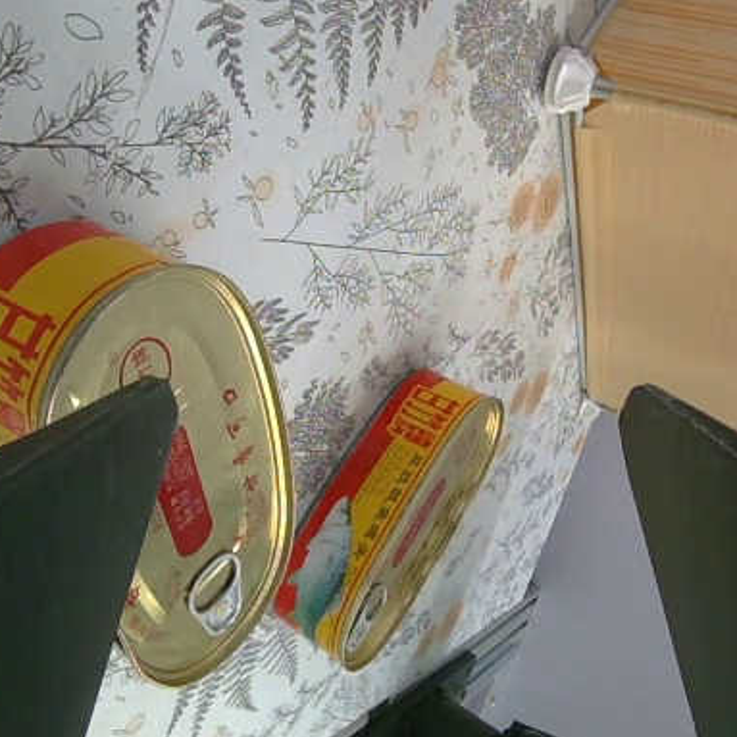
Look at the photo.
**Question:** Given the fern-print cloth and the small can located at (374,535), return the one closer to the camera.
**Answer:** The fern-print cloth

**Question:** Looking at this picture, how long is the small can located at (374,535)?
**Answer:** ~13.6 centimeters

